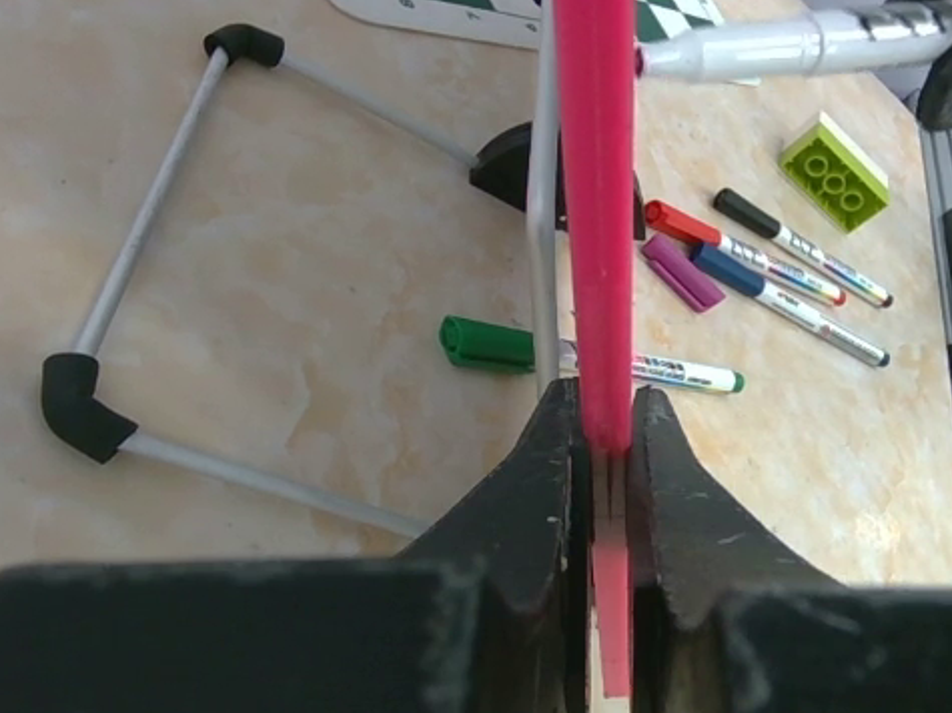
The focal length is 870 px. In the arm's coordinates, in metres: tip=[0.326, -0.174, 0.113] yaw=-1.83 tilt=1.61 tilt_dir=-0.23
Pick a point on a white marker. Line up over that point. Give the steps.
White marker: pixel (890, 37)
Where the gripper would land: (356, 612)
Error right in the picture ≈ 0.007 m
Error up in the picture ≈ 0.037 m
Picture right, in the arm's axes = (cos(yaw), sin(yaw)) = (cos(-1.83), sin(-1.83)) = (-0.256, -0.967)
Picture up, in the arm's axes = (-sin(yaw), cos(yaw)) = (0.967, -0.256)
Move = error right × picture right + error up × picture up = 0.007 × (-0.256, -0.967) + 0.037 × (0.967, -0.256) = (0.034, -0.016) m
New position = tip + move = (0.326, -0.174) + (0.034, -0.016) = (0.360, -0.190) m
Length of the move = √(0.034² + (-0.016)²) = 0.038 m
Already lined up (within 0.02 m)? 0.038 ≥ 0.02, so no
